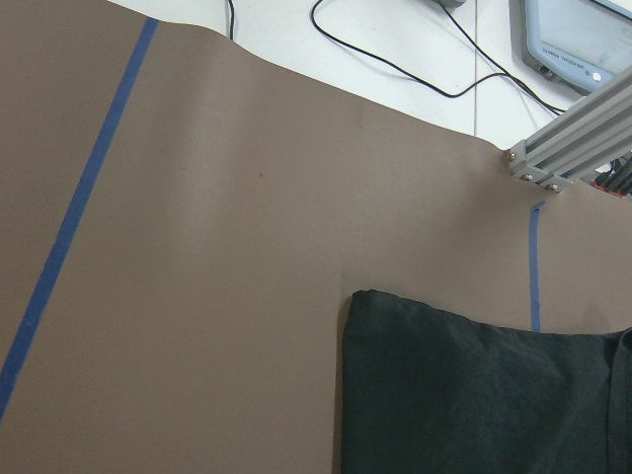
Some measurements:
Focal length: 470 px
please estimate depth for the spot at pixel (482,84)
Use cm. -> 68.8 centimeters.
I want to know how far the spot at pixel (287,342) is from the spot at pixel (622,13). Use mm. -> 889 millimeters.
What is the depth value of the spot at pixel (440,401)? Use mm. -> 369 millimeters.
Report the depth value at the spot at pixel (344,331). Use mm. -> 366 millimeters.
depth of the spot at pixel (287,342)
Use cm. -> 34.8 centimeters.
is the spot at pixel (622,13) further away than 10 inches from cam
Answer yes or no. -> Yes.
